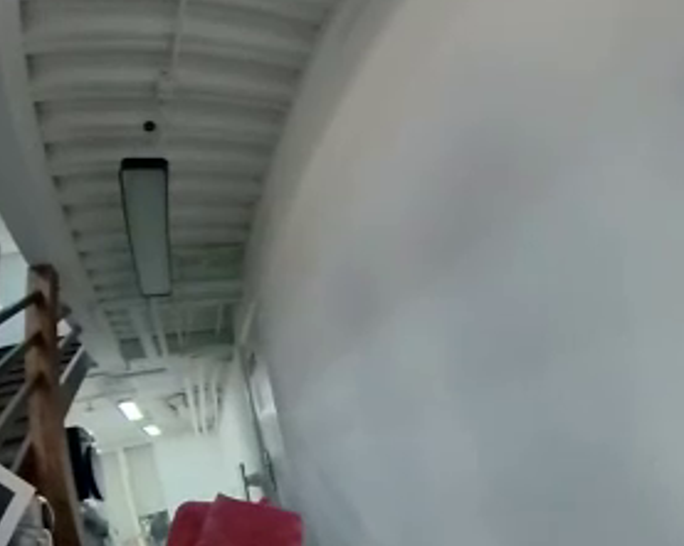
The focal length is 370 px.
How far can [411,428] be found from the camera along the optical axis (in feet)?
2.719

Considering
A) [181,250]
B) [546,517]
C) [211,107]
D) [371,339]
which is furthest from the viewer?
[181,250]

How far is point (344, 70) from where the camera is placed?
1275 millimetres

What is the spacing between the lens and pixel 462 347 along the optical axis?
0.668 m

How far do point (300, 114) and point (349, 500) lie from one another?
1.563 m

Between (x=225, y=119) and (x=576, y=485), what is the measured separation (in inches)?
78.51

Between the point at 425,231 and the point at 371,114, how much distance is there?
1.460ft

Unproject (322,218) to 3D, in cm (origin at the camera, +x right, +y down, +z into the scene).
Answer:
(-6.9, -18.5, 137.4)

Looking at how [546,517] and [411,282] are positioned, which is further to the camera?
[411,282]

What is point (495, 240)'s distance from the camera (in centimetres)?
60.7

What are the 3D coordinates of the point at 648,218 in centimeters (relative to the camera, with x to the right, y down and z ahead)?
(35.2, -9.3, 36.4)

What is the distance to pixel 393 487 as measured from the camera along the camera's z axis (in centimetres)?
91.2

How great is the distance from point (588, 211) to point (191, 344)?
11.817ft

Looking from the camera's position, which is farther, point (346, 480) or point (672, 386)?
point (346, 480)

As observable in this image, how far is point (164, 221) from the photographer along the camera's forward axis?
189.3 cm

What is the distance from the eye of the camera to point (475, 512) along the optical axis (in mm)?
602

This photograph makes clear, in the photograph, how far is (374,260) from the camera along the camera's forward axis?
39.70 inches

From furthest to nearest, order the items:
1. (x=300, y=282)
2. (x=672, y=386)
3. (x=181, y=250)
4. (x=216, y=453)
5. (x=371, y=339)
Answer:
(x=216, y=453) → (x=181, y=250) → (x=300, y=282) → (x=371, y=339) → (x=672, y=386)

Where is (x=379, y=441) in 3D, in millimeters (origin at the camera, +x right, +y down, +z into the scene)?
(85, 463, 983)

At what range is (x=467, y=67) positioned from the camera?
70.6cm

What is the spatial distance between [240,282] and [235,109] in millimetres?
1360

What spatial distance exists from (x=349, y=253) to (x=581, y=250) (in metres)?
0.766

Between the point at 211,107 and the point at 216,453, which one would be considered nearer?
the point at 211,107
